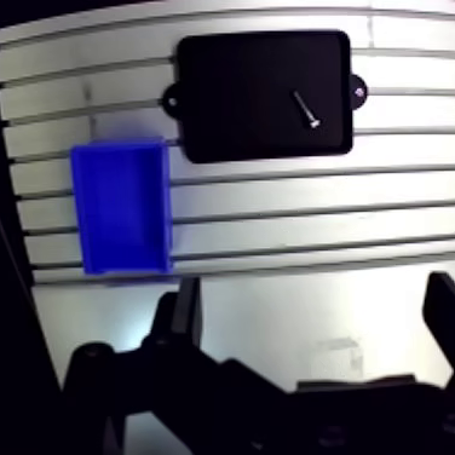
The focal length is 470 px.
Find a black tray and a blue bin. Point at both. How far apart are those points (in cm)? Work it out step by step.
Black tray: at (231, 96), depth ≈ 52.4 cm
Blue bin: at (124, 206), depth ≈ 57.0 cm
Gap across the image ≈ 18.4 cm
Depth gap = 57.0 - 52.4 = 4.6 cm
Distance = sqrt(gap across the image^2 + depth gap^2) = sqrt(18.4^2 + 4.6^2) = 19.0 cm
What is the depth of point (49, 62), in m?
0.508
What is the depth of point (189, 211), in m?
0.581
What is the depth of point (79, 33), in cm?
50.3
